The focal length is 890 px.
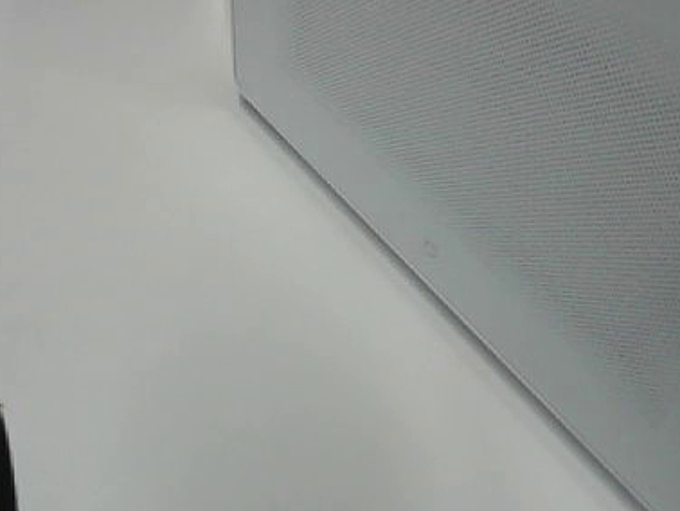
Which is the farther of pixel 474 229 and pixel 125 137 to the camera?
pixel 125 137

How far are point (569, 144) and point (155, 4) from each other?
13.99 inches

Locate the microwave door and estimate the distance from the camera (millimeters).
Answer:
(556, 162), 320 millimeters

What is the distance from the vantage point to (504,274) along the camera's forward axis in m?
0.38

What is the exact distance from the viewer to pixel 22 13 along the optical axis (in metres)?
0.56

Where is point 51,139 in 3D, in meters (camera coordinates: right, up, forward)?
(-0.160, 0.065, 0.501)

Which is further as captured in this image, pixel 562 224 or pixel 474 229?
pixel 474 229

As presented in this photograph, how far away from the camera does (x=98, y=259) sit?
453mm

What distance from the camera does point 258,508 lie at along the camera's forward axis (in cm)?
38.0

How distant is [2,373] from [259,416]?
4.65 inches

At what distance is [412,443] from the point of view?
40.1 cm

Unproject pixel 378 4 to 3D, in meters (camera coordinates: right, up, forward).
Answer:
(0.016, 0.104, 0.366)

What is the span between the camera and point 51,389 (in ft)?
1.34

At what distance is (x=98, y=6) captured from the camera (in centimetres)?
57.3

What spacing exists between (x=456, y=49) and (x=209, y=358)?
0.19 m

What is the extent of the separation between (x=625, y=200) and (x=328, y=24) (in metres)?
0.17

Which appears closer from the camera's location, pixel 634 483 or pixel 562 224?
pixel 562 224

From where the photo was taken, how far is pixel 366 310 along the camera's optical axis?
44.3 cm
